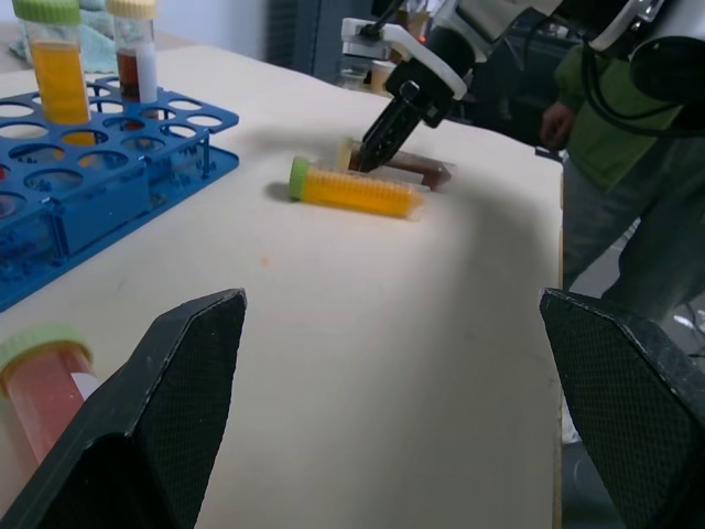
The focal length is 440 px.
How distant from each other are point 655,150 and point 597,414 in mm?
964

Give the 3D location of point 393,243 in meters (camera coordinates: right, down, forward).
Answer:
(0.032, -0.018, 0.334)

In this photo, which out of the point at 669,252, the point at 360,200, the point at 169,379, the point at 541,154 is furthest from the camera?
the point at 669,252

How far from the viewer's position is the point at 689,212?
0.846m

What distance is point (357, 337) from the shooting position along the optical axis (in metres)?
0.245

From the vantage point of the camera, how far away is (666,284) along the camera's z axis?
2.957 ft

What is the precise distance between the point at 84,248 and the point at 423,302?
8.26 inches

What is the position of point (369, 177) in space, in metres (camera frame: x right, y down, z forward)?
(0.014, -0.074, 0.364)

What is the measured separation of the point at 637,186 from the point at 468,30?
693 mm

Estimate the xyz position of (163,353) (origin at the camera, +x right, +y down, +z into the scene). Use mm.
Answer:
(-29, 13, 66)

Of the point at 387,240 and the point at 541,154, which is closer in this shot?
the point at 387,240

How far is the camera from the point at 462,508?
17.8cm

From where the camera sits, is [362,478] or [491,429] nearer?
[362,478]

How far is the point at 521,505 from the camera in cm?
18.4

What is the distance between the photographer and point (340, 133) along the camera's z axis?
500mm

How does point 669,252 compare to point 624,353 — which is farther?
point 669,252

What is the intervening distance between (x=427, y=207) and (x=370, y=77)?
0.987 meters

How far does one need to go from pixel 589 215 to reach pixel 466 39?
0.668 metres

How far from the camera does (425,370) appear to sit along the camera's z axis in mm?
235

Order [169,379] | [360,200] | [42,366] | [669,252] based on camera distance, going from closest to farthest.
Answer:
[169,379], [42,366], [360,200], [669,252]

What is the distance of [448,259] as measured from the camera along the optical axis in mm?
331

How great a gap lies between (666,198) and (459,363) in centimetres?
86.3

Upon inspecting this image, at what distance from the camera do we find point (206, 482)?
0.076 metres
